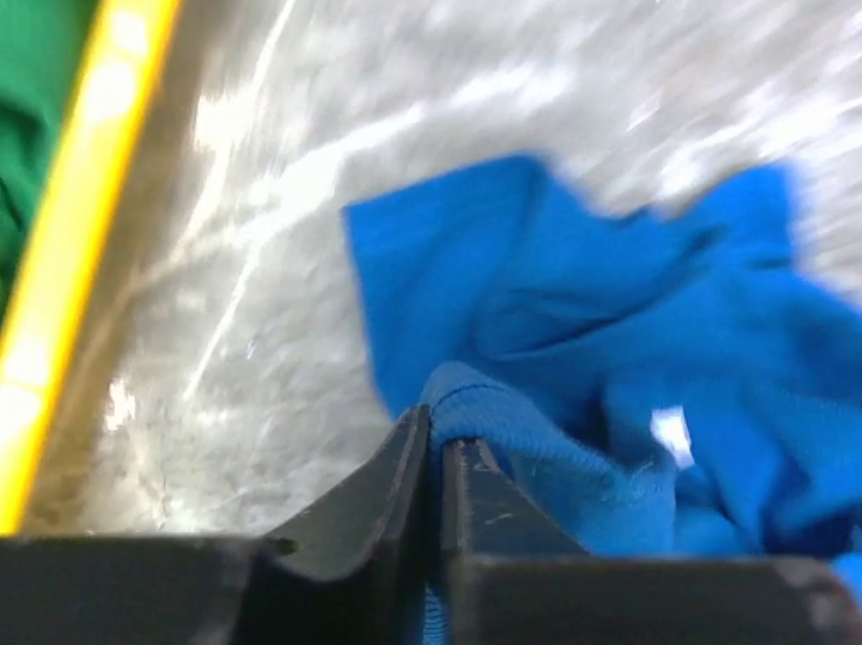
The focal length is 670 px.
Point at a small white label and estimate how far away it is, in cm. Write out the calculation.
Position in the image: (669, 434)
Edges: (664, 409), (678, 466)
Size in pixels = sqrt((678 - 664)^2 + (466 - 409)^2) = 59 px
True size ≈ 2.4 cm
Depth = focal length * true size / size in pixels = 670 * 2.4 / 59 = 27.3 cm
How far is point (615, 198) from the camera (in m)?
0.25
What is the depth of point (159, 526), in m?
0.22
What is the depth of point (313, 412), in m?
0.23
